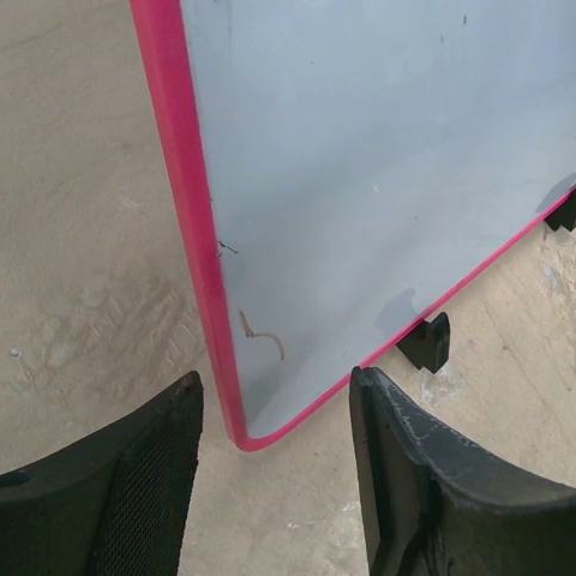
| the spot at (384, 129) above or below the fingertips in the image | above |
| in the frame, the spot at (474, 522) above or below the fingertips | below |
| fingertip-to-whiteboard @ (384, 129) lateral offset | 2.6 cm right |
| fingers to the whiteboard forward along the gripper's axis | 3.6 cm |
